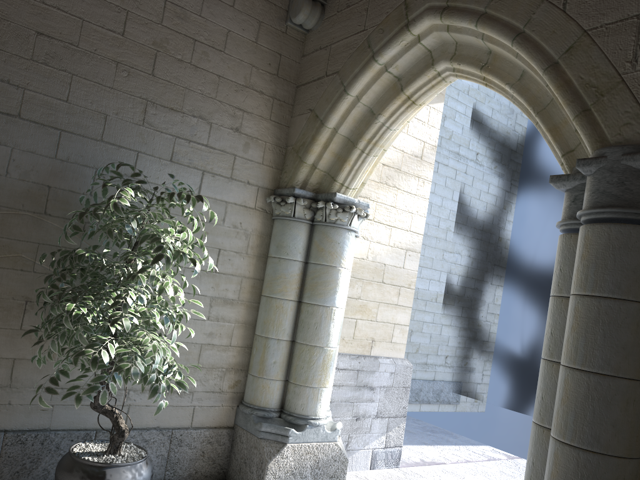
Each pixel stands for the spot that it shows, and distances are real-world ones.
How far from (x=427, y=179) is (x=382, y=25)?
152 cm

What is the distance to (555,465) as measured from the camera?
1731 mm

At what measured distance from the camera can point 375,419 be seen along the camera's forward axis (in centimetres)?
389

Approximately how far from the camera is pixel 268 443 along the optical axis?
3.00 meters

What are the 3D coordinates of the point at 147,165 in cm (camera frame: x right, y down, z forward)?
(-89, -52, 286)

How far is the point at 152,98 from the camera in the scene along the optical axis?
9.37 ft

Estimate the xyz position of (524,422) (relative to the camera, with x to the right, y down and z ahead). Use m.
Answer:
(3.10, 2.38, 8.40)

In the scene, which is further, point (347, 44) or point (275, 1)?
point (275, 1)

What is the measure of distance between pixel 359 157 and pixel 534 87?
3.57ft

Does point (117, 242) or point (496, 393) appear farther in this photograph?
point (496, 393)

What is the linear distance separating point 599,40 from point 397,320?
8.11 feet

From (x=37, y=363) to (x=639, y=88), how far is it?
8.41ft

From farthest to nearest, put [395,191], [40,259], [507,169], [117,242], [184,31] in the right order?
1. [507,169]
2. [395,191]
3. [184,31]
4. [117,242]
5. [40,259]

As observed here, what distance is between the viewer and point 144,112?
9.30ft

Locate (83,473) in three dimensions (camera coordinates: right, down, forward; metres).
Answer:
(-0.97, 0.85, 2.26)

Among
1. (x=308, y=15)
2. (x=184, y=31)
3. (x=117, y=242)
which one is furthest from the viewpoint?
(x=308, y=15)

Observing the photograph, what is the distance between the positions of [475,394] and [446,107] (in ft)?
13.7

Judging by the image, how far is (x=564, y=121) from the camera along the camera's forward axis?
209 cm

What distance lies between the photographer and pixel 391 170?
12.8 feet

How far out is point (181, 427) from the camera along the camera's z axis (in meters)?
3.06

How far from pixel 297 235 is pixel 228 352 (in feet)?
2.59

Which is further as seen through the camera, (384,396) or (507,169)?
(507,169)

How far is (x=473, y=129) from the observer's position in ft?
15.2
